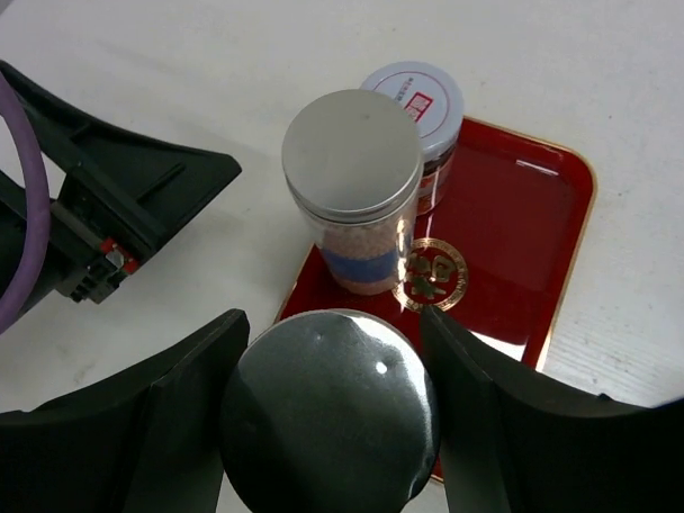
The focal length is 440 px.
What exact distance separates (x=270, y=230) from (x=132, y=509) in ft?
0.893

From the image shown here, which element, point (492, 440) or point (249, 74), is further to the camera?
point (249, 74)

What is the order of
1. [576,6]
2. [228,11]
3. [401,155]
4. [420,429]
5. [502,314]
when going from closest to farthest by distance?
1. [420,429]
2. [401,155]
3. [502,314]
4. [576,6]
5. [228,11]

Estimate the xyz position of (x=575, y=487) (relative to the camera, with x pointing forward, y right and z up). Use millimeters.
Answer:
(54, 29, -29)

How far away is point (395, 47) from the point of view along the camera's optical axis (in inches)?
14.75

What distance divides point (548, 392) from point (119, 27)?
48.5 cm

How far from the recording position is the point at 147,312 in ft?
1.077

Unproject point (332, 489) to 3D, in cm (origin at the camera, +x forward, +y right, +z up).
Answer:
(9.2, -0.2, -4.9)

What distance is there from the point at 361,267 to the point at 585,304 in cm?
16.6

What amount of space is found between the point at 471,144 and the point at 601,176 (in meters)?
0.097

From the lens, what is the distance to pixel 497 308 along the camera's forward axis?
29.9 cm

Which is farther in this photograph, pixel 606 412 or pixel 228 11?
pixel 228 11

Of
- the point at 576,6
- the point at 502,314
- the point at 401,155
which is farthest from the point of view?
the point at 576,6

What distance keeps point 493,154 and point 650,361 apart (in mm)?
176

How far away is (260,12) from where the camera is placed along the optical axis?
40.3 centimetres

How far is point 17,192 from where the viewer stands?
0.649 ft

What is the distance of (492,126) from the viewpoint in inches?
12.54

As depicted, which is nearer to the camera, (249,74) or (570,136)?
(570,136)

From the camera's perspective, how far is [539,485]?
0.060 metres

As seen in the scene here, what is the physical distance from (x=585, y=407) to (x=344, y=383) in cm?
5.0

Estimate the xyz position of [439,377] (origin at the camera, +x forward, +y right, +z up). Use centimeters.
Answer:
(12.0, 2.6, -3.3)

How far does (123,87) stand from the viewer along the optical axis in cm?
39.5

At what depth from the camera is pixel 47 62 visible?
415mm
